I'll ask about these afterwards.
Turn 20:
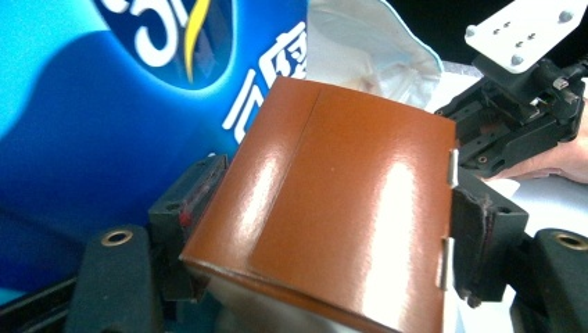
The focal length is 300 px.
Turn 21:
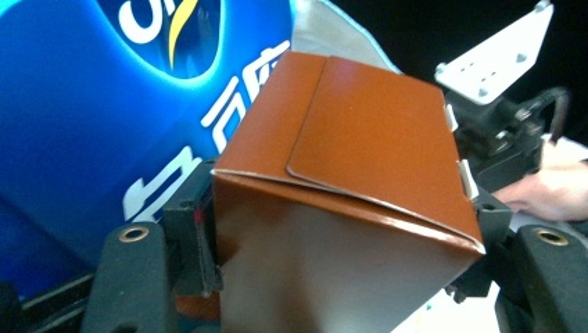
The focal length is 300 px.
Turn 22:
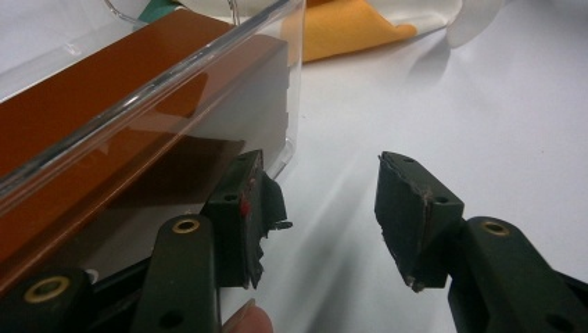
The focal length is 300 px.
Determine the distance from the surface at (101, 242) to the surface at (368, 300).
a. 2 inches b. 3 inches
b.
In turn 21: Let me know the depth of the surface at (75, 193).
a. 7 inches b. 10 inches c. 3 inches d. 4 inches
c.
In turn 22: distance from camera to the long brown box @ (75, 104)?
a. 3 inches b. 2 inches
a.
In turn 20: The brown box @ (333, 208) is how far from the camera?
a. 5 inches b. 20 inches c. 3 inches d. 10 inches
c.
